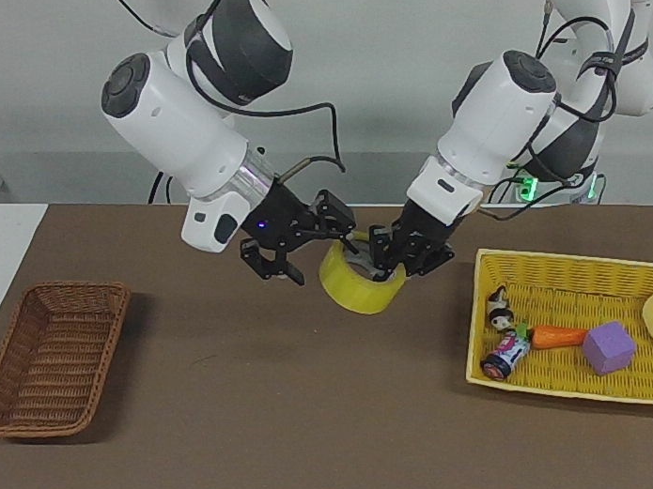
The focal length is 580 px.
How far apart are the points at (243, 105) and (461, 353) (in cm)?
57.7
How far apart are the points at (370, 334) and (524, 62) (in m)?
0.56
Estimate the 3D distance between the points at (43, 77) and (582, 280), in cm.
160.0
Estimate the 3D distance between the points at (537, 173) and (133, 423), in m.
0.73
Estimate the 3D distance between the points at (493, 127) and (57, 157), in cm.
177.2
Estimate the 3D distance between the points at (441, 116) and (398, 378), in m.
1.10
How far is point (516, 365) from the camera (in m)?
0.97
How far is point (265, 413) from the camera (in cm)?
95.6
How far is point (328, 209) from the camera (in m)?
0.70
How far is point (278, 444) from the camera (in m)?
0.92
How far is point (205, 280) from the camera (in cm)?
112.2
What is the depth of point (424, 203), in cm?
66.0
